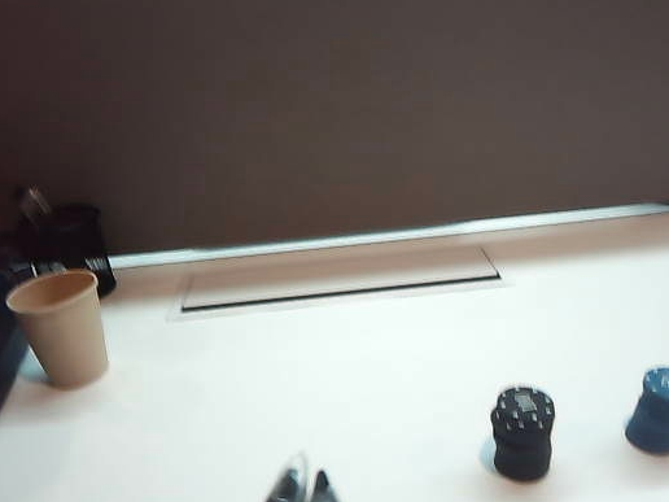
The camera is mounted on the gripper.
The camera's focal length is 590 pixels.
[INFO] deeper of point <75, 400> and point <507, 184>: Point <507, 184>
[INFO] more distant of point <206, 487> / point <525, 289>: Point <525, 289>
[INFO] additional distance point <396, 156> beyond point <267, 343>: 135 mm
